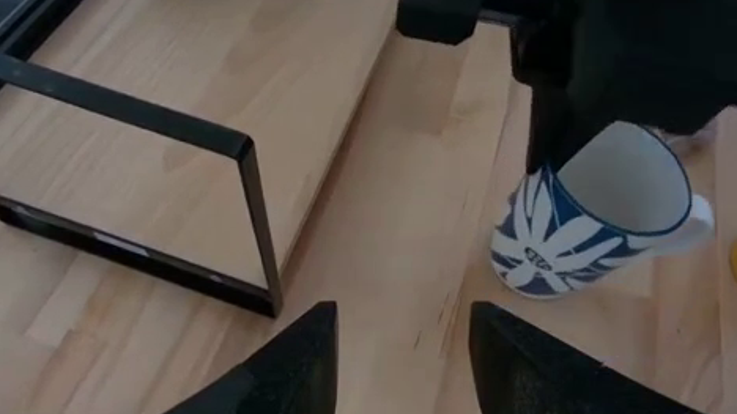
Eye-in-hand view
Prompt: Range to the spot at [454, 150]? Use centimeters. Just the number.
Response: 41.7

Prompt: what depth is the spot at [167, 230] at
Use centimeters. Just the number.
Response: 30.4

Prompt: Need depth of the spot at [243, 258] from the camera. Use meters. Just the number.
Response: 0.298

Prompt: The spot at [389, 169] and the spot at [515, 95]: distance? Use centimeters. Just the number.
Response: 14.4

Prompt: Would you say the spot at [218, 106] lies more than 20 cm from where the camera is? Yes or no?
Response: Yes.

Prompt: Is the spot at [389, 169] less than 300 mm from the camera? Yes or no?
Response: No.

